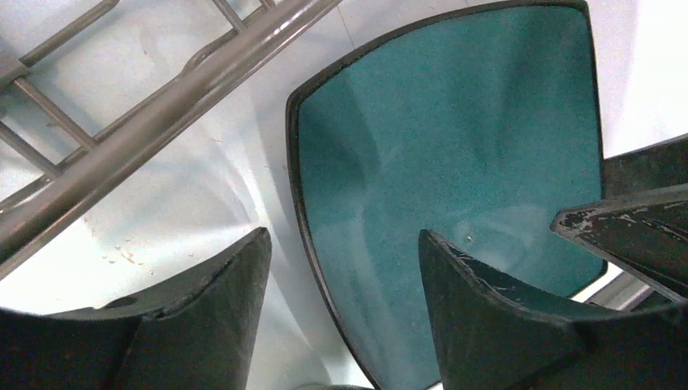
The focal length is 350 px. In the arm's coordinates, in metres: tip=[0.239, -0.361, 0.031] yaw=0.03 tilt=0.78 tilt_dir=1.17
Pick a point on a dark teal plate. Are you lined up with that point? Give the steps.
Dark teal plate: at (443, 126)
Going straight down, the gripper lands at: (322, 223)
Gap right in the image ≈ 0.066 m
Gap up in the image ≈ 0.046 m
Image right, in the arm's axes = (cos(yaw), sin(yaw)) = (cos(0.03), sin(0.03)) = (1.000, 0.030)
Image up, in the arm's axes = (-sin(yaw), cos(yaw)) = (-0.030, 1.000)
Move = gap right * image right + gap up * image up = 0.066 * (1.000, 0.030) + 0.046 * (-0.030, 1.000) = (0.065, 0.048) m
New position = tip + move = (0.239, -0.361) + (0.065, 0.048) = (0.304, -0.313) m
Length of the move = sqrt(0.065^2 + 0.048^2) = 0.081 m
Lined up (within 0.02 m)? 0.081 >= 0.02, so no
